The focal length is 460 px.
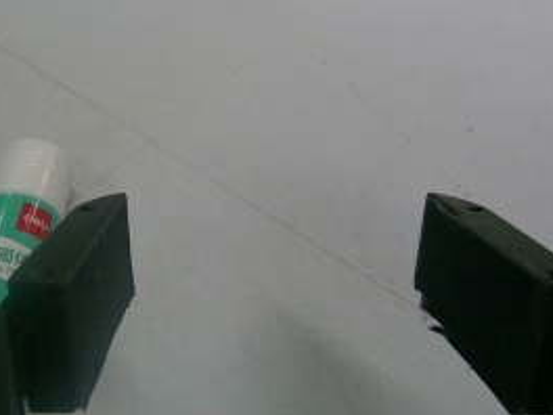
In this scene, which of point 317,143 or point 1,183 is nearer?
point 1,183

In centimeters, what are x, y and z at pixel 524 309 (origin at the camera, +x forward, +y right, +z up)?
(7.4, 3.8, -1.6)

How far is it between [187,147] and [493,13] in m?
0.202

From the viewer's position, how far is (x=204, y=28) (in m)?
0.246

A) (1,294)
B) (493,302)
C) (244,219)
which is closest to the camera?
(493,302)

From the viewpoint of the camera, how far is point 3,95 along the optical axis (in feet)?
0.664

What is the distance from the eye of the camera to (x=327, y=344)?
0.455ft

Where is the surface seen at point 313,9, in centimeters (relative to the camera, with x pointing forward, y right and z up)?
(26.5, 2.1, 11.5)

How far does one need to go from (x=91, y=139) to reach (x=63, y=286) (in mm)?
137

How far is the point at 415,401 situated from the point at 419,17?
21.4 centimetres

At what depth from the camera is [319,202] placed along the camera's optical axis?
0.567ft

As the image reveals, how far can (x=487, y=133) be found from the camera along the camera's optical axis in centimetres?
20.5

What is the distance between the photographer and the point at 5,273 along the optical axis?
0.117 m

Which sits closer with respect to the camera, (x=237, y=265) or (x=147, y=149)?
(x=237, y=265)

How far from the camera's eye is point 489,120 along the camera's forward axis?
210mm

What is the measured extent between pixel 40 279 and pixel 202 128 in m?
0.137

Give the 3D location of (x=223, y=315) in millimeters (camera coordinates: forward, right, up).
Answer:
(142, -17, -34)

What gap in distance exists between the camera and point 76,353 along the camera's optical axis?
2.69 inches

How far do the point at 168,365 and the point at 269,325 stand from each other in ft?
0.106

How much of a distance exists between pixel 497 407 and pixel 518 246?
0.074 metres

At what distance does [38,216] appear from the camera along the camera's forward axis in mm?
133

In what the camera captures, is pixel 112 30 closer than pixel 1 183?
No

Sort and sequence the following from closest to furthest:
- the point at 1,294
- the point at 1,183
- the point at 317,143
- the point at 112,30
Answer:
the point at 1,294, the point at 1,183, the point at 317,143, the point at 112,30
